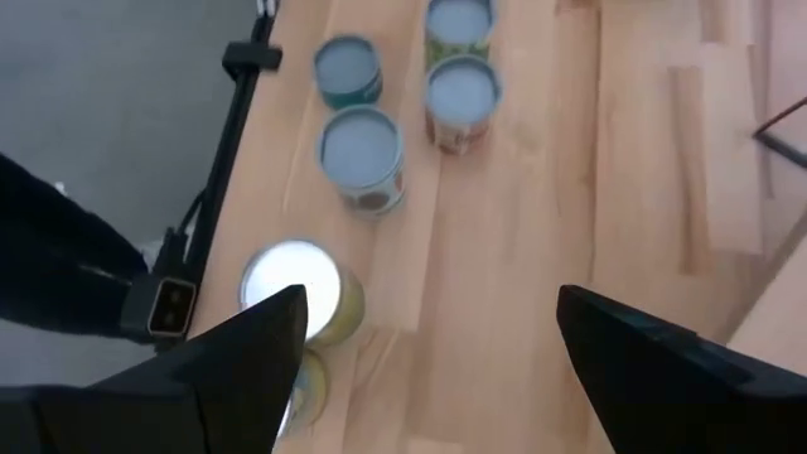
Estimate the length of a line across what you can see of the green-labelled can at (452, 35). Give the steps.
True size ≈ 5.5 cm
Edge pixels: (425, 35), (489, 35)
Apparent size = 489 - 425 = 64 px
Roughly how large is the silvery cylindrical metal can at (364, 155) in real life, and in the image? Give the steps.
True size ≈ 8.5 cm
Edge pixels: (337, 114), (396, 203)
Apparent size = √((396 - 337)² + (203 - 114)²) = 107 px
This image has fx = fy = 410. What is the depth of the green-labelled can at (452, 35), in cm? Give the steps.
Distance from the camera = focal length · true size / apparent size = 410 · 5.5 / 64 = 35.2 cm
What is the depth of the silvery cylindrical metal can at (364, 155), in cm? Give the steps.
Distance from the camera = focal length · true size / apparent size = 410 · 8.5 / 107 = 32.6 cm
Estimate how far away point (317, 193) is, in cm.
37.6
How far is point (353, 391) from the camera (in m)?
0.33
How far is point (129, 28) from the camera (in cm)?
148.3
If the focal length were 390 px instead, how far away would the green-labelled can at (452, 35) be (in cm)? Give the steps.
Distance from the camera = focal length · true size / apparent size = 390 · 5.5 / 64 = 33.5 cm
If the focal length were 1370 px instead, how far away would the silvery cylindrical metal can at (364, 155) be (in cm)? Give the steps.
Distance from the camera = focal length · true size / apparent size = 1370 · 8.5 / 107 = 108.8 cm
